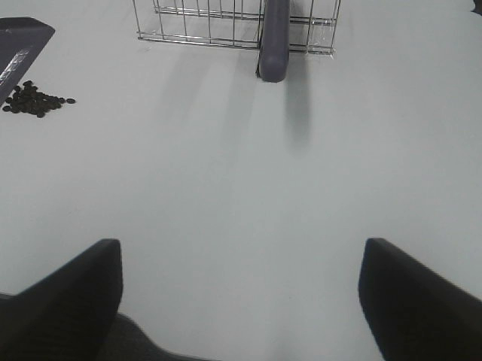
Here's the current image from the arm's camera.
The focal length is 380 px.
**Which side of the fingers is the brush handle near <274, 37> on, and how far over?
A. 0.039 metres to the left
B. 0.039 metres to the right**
B

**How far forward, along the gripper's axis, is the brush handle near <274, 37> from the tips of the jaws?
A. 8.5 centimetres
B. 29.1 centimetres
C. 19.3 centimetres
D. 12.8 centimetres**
B

